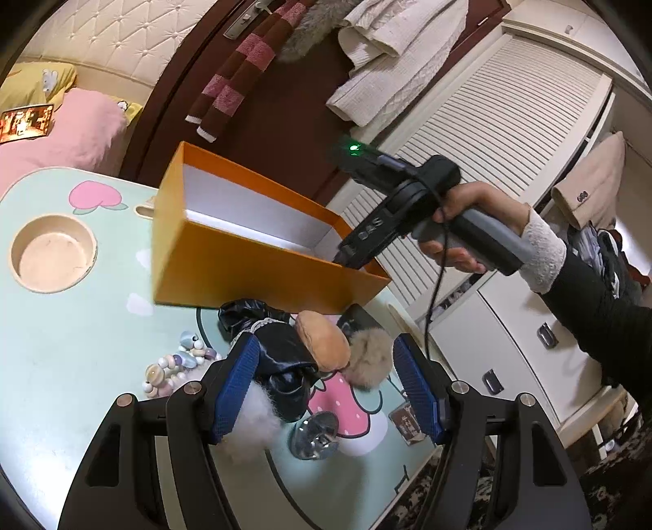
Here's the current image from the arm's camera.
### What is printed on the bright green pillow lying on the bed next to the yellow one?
The pillow next to the yellow one is pink, not bright green.

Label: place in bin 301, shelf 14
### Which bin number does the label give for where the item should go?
Bin 301

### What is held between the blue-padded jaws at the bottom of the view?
Nothing

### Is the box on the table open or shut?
Open

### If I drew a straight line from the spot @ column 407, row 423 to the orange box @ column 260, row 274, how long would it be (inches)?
approx. 7.6 inches

